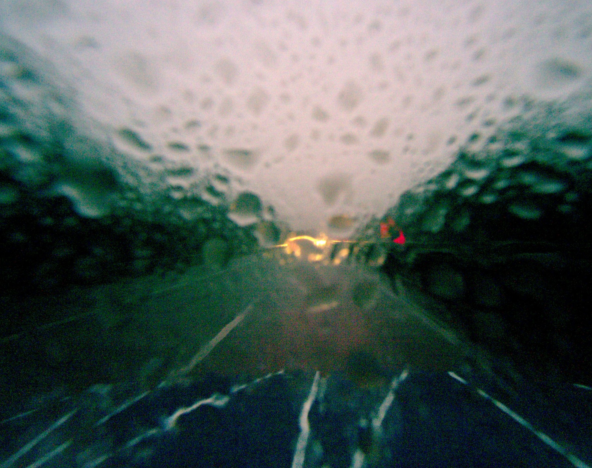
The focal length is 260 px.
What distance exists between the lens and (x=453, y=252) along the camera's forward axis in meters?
7.06

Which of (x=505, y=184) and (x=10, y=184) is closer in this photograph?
(x=10, y=184)

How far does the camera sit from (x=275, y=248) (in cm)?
5584

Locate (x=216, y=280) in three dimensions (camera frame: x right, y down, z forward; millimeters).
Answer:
(-3477, 2079, 11786)

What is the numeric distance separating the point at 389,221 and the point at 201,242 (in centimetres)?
5200

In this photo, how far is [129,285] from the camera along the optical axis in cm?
1190

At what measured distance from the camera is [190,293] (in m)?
9.03

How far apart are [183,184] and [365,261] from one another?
238 feet

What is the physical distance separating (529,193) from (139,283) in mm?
49388

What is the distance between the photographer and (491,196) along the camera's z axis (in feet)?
128

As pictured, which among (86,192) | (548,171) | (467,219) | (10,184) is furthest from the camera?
(467,219)

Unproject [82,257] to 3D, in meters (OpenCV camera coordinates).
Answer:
(-19.30, 2.24, 25.40)

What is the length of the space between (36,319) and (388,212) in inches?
2986

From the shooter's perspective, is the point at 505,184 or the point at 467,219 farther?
the point at 467,219

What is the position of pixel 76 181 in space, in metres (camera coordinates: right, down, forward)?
(-19.64, -4.69, 25.46)

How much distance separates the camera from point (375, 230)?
75164 mm

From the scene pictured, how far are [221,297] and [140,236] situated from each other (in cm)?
2857

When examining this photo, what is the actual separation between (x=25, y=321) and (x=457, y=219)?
228ft

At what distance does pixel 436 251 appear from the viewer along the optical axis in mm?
8122

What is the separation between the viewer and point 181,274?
14917mm

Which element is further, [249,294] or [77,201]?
[77,201]

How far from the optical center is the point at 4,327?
632 centimetres

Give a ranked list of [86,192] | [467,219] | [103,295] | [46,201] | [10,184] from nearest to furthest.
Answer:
[103,295] → [46,201] → [86,192] → [10,184] → [467,219]
